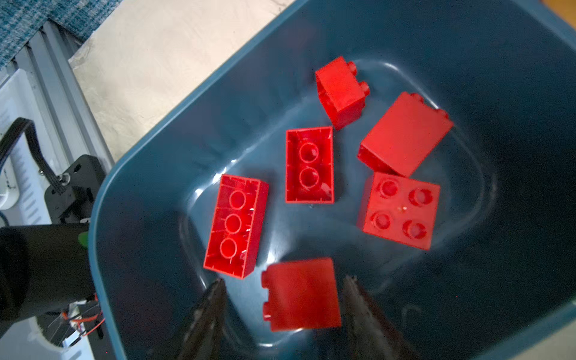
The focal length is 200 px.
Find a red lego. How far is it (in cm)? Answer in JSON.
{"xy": [301, 305], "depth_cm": 11.4}
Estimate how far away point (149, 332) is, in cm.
11.8
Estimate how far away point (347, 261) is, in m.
0.145
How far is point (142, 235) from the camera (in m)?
0.145
